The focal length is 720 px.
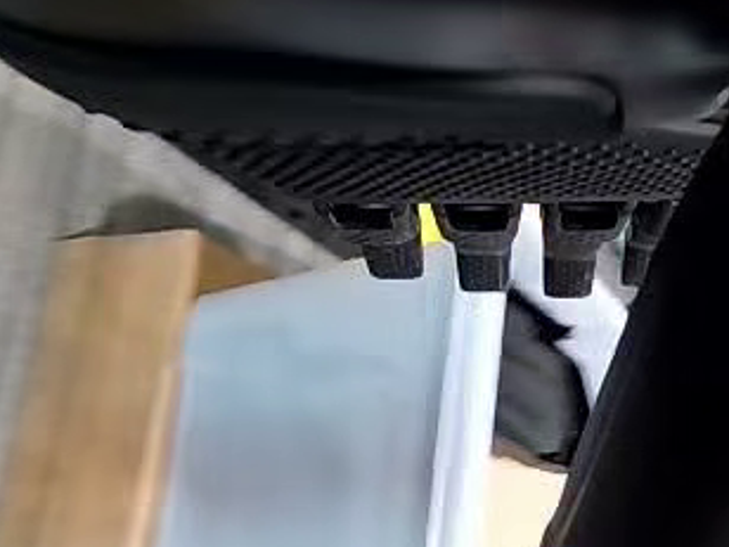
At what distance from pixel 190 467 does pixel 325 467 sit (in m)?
0.135

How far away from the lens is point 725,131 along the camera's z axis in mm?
58

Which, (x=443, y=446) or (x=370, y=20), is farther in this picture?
(x=443, y=446)

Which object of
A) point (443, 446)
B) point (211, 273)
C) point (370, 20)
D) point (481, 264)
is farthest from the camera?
point (211, 273)

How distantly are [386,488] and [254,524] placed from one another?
120 mm

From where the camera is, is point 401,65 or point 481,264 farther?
point 481,264

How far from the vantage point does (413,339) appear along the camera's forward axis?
476 millimetres

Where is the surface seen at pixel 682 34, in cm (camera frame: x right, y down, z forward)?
(2.4, -1.8, 5.3)

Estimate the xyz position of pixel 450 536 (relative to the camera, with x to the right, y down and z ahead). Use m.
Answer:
(0.048, 0.156, 0.415)

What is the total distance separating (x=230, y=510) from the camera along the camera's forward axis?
0.542 meters

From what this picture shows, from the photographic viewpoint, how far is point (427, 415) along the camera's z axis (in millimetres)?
450

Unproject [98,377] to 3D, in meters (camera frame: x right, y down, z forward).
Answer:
(-0.216, 0.091, 0.666)

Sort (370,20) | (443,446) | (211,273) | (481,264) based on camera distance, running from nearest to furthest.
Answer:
(370,20) → (481,264) → (443,446) → (211,273)

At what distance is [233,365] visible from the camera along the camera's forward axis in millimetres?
587

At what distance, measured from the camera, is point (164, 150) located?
0.903m

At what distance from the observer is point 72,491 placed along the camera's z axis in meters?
0.636

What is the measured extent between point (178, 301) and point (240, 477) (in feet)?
0.549

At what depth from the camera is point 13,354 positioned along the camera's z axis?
752 mm

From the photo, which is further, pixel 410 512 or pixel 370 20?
pixel 410 512

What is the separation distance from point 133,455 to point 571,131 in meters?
0.604

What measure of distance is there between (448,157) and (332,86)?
0.080ft

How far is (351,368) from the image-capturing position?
50.8 cm
